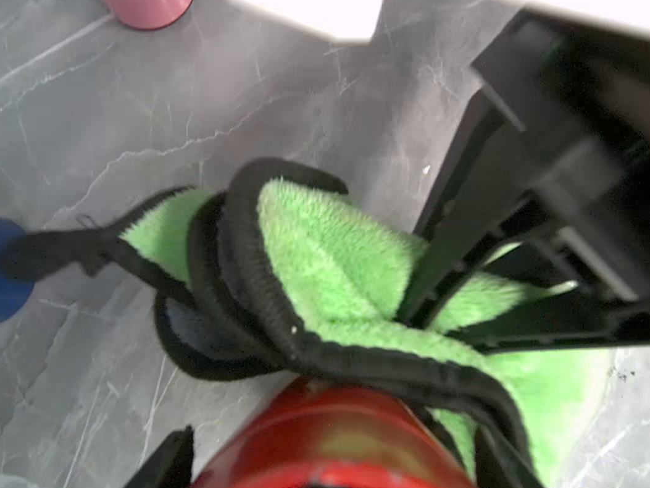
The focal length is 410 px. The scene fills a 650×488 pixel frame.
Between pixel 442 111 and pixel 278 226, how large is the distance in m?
0.20

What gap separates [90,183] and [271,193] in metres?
0.20

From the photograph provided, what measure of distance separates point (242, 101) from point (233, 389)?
0.17m

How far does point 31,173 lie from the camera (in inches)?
10.88

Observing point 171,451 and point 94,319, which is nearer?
point 171,451

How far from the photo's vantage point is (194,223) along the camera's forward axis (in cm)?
13.3

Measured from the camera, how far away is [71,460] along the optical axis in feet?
0.84

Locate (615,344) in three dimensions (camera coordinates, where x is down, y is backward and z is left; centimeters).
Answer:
(2.5, -10.8, -7.7)

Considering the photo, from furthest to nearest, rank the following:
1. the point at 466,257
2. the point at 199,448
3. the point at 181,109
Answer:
the point at 181,109, the point at 199,448, the point at 466,257

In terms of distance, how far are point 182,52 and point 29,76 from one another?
0.10 metres

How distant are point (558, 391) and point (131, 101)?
11.24 inches

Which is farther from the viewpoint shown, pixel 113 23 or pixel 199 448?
pixel 113 23

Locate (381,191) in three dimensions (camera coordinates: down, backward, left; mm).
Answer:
(-32, -267, -37)

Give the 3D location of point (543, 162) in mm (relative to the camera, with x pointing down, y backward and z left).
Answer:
(-16, -82, -45)

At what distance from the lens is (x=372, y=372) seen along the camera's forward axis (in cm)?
10.6

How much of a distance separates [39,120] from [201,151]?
11.0cm

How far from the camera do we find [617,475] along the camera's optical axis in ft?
0.81

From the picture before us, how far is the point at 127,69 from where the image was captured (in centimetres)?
28.2

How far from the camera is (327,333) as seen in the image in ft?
0.36

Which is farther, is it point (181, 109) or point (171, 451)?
point (181, 109)

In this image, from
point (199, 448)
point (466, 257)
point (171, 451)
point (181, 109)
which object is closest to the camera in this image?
point (171, 451)

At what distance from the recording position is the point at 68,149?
0.910 ft

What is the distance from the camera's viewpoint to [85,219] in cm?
27.2
